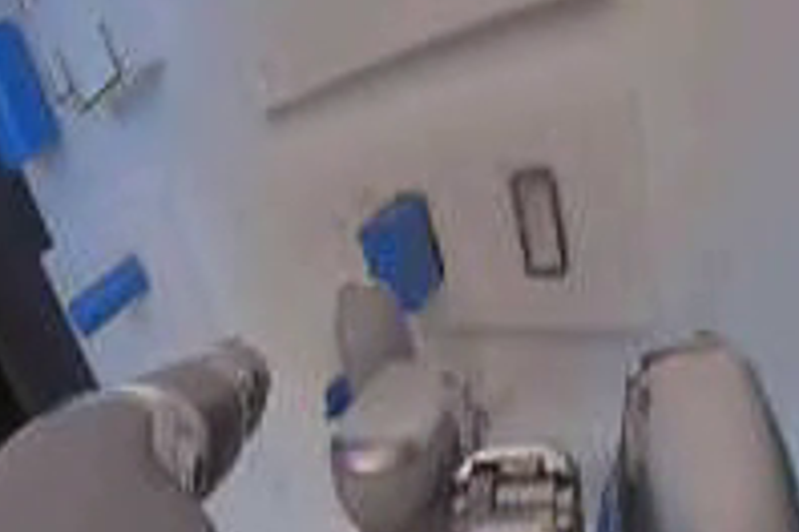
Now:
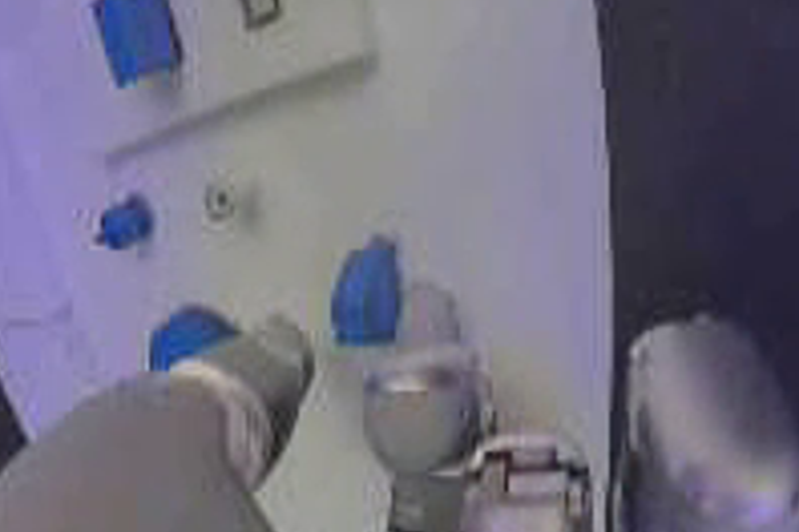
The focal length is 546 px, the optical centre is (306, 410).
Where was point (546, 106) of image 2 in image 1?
[797, 388]
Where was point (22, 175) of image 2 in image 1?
[216, 319]
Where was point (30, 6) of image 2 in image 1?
[237, 169]
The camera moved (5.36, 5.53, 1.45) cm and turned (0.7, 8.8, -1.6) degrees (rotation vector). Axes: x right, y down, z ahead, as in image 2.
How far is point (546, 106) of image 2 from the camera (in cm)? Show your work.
In image 1: (797, 388)
Lens distortion: too large to triangulate
Estimated depth ≈ 10.9 cm
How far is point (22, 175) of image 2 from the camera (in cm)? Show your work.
In image 1: (216, 319)
Lens distortion: too large to triangulate
Estimated depth ≈ 22.4 cm
